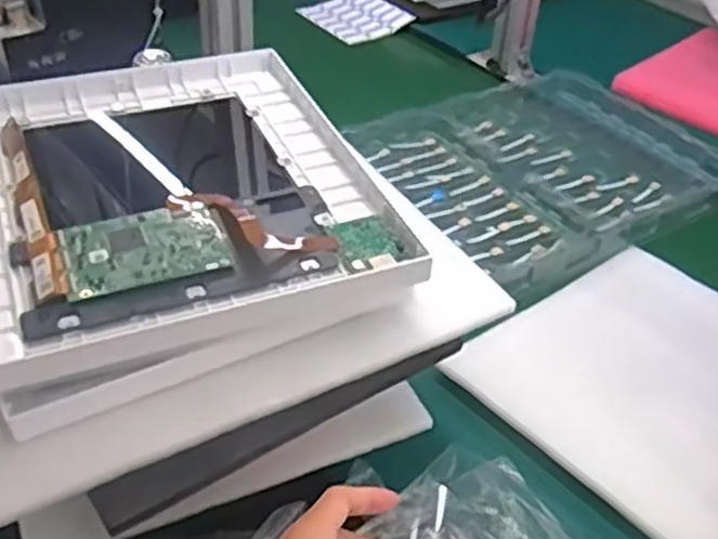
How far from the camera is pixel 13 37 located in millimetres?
950

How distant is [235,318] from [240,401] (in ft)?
0.151

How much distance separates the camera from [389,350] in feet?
1.560

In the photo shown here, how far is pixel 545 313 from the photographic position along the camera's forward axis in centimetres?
70.6

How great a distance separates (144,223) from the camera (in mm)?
493

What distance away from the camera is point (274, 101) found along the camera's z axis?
63.6cm

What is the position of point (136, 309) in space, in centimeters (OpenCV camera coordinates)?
(-12.3, 2.2, 44.5)

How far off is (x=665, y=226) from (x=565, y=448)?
0.332 meters

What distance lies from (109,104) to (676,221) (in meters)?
0.565

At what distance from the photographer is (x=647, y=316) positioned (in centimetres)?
72.4

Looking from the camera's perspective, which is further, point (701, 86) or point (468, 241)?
point (701, 86)

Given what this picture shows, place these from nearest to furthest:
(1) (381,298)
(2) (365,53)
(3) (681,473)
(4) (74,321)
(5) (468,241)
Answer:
(4) (74,321) < (1) (381,298) < (3) (681,473) < (5) (468,241) < (2) (365,53)

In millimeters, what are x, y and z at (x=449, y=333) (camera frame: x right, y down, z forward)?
(57, 40, 491)

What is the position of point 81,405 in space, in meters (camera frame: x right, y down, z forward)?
(-0.147, 0.072, 0.422)

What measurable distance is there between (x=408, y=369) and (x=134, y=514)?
0.183 m

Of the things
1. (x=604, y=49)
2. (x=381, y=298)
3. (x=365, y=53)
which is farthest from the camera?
(x=604, y=49)

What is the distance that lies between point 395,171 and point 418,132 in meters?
0.079

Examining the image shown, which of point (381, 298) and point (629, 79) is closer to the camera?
point (381, 298)

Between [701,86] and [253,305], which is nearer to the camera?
[253,305]

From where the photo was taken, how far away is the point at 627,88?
1030 mm

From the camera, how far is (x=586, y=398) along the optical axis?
63.9 cm

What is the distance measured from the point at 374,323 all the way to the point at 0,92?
0.351 metres

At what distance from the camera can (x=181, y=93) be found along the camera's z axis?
2.136 ft
